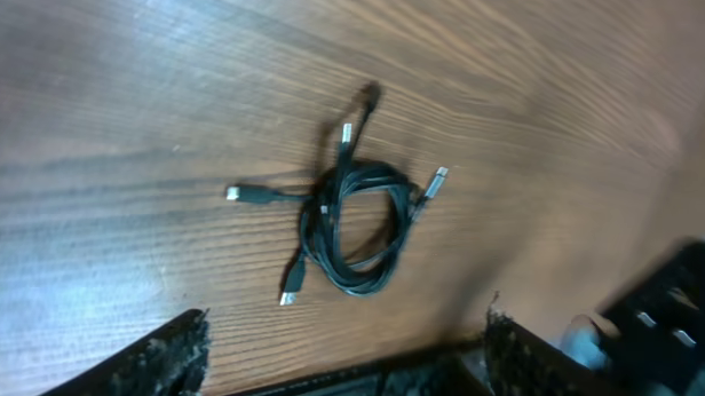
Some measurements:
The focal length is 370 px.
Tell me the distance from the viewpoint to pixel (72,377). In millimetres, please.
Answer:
238 millimetres.
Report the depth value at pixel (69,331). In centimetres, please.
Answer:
22.7 centimetres.
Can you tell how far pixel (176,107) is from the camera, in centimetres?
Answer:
21.7 centimetres.
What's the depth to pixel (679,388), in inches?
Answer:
9.4 inches.
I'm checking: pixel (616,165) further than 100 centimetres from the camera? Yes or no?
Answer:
No.
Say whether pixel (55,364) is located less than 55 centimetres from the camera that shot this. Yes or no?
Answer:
Yes.
